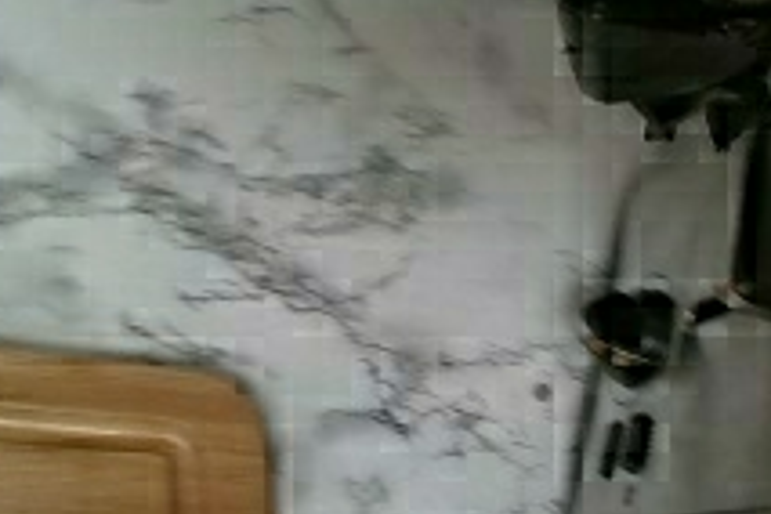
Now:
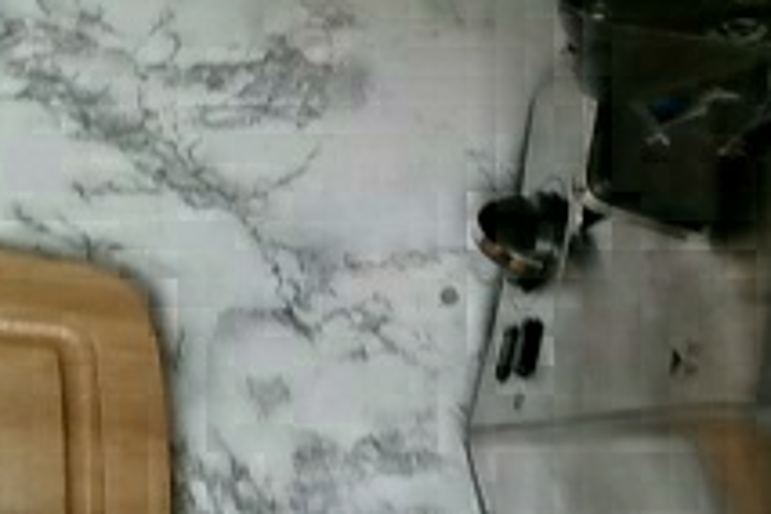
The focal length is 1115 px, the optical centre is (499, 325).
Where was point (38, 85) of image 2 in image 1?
[147, 198]
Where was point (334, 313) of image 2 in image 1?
[430, 411]
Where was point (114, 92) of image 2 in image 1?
[218, 203]
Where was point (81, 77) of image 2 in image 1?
[188, 190]
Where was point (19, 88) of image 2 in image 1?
[129, 202]
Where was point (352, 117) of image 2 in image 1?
[447, 221]
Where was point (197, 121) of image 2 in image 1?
[298, 229]
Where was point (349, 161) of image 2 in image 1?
[441, 262]
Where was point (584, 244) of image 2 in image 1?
[694, 340]
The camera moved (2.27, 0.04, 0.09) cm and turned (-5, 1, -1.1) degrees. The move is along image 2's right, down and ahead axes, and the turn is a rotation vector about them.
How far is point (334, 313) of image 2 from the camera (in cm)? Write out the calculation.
Match in image 1: (430, 411)
Lens distortion: small
Corrected for the turn = (430, 411) rotated by (5, -1, 1.1) degrees = (410, 312)
Disparity in x = 410 - 334 = 76 px
Pixels from centre = 410 - 499 = -89 px
Depth = (focal length * move right - pixels from centre * move ahead) / disparity = (1115 * 2.27 - (-89) * 0.09) / 76 = (2531.05 - (-8.01)) / 76 = 2539.06 / 76 = 33.4 cm
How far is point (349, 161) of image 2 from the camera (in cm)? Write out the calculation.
Match in image 1: (441, 262)
Lens distortion: small
Corrected for the turn = (441, 262) rotated by (5, -1, 1.1) degrees = (423, 162)
Disparity in x = 423 - 349 = 74 px
Pixels from centre = 423 - 499 = -76 px
Depth = (focal length * move right - pixels from centre * move ahead) / disparity = (1115 * 2.27 - (-76) * 0.09) / 74 = (2531.05 - (-6.84)) / 74 = 2537.89 / 74 = 34.3 cm
